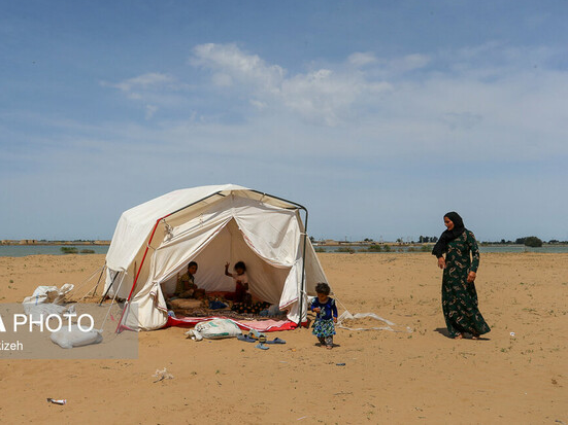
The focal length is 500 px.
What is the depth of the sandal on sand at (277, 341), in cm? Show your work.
Endpoints: (266, 341), (286, 341)
Real size: about 30.0 cm
Size in pixels = 286 - 266 = 20 px
Depth = focal length * real size / size in pixels = 500 * 30.0 / 20 = 750.0 cm
